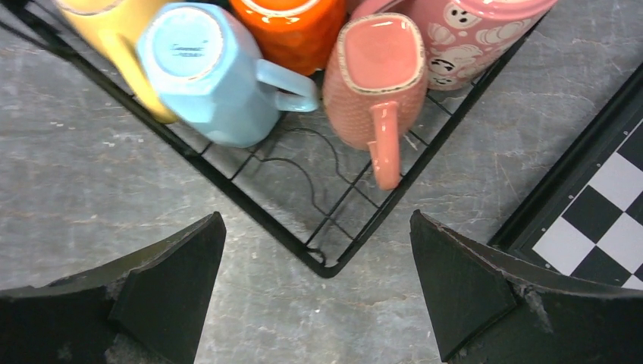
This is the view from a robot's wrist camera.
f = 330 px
**Cutting a strip off one side of this photo to lose the pale yellow cup near (110,22) but keep the pink mug near (376,80), which side should I cut, left or right?
(A) right
(B) left**
(B)

**The pale yellow cup near (110,22) would vanish from the frame earliest under a pan in which direction, left or right?
(A) right
(B) left**
(A)

**Someone meant to say 'the right one' of the light blue cup near (215,83) and the pink mug near (376,80), as the camera sees them, but said 'the left one' by mistake. Which did they intend, the light blue cup near (215,83) or the pink mug near (376,80)?
(A) the pink mug
(B) the light blue cup**
(A)

**Which half of the frame is the worse place to drop a tool that must not touch the light blue cup near (215,83), left or right?
(A) left
(B) right**
(A)

**In a top-to-bottom list of what's in the photo, would the pale yellow cup near (110,22) be placed ahead of the light blue cup near (215,83)?
(A) no
(B) yes**
(B)

**Rotate this image 180 degrees: would the light blue cup near (215,83) then appear lower than the pale yellow cup near (110,22)?
(A) yes
(B) no**
(B)

